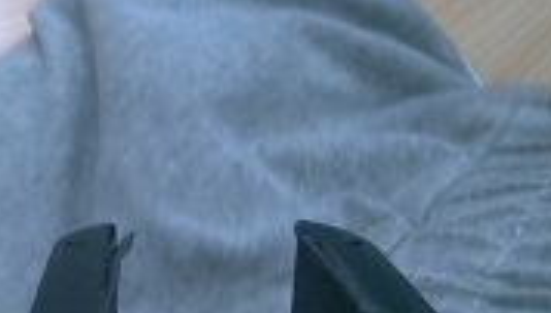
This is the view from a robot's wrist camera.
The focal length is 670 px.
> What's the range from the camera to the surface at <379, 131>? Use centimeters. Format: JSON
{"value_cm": 18.8}
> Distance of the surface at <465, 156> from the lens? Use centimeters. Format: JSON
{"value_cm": 18.5}
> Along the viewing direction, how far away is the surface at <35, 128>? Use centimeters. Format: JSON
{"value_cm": 16.7}
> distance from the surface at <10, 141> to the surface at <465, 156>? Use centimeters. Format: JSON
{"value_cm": 11.6}
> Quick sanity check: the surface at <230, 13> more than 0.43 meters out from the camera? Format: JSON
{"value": false}
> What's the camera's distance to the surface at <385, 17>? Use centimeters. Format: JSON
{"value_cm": 21.2}
